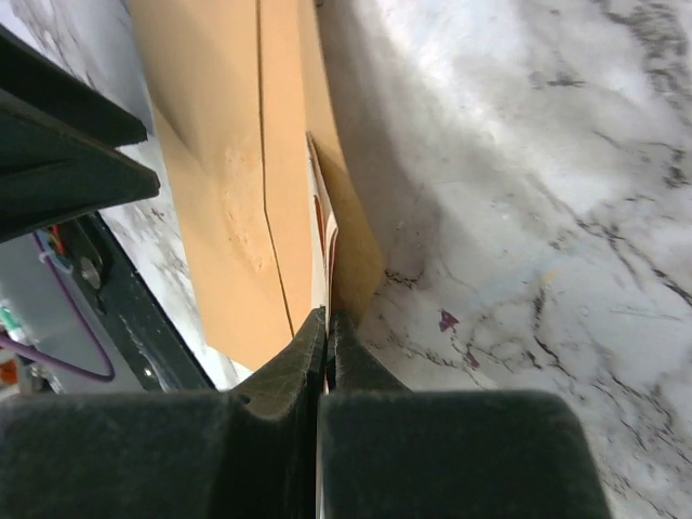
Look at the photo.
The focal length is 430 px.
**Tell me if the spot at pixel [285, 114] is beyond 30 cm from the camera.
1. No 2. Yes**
1. No

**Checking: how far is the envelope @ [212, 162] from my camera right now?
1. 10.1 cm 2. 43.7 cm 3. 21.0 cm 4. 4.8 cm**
3. 21.0 cm

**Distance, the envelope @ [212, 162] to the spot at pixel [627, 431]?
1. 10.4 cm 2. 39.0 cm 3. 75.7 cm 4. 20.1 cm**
4. 20.1 cm

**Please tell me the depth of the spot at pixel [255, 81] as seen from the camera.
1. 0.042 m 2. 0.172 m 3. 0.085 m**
2. 0.172 m

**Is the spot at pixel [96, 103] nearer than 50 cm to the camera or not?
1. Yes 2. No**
1. Yes

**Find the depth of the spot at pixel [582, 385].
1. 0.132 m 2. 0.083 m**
1. 0.132 m

